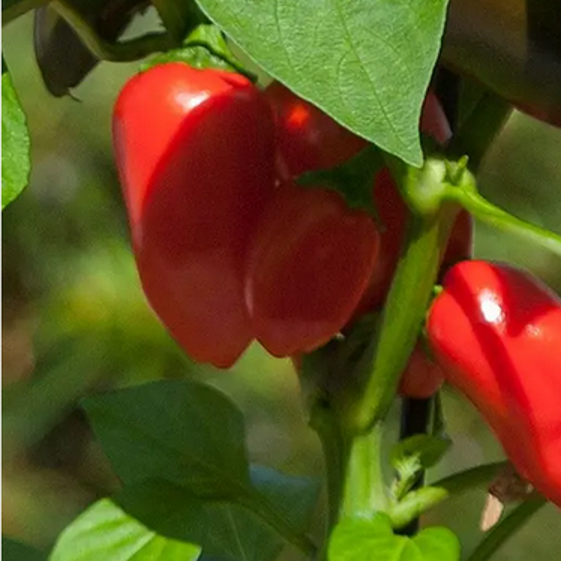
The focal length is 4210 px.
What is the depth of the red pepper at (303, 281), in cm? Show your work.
Endpoints: (291, 183), (291, 357)
Actual size ≈ 3.7 cm
Apparent size = 357 - 183 = 174 px
Depth = focal length × actual size / apparent size = 4210 × 3.7 / 174 = 89.5 cm
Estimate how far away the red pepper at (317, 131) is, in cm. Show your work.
Endpoints: (276, 140), (364, 141)
Actual size ≈ 1.9 cm
Apparent size = √((364 - 276)² + (141 - 140)²) = 88 px
Depth = focal length × actual size / apparent size = 4210 × 1.9 / 88 = 90.9 cm
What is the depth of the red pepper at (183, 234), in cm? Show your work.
Endpoints: (189, 64), (202, 363)
Actual size ≈ 6.5 cm
Apparent size = √((202 - 189)² + (363 - 64)²) = 299 px
Depth = focal length × actual size / apparent size = 4210 × 6.5 / 299 = 91.5 cm
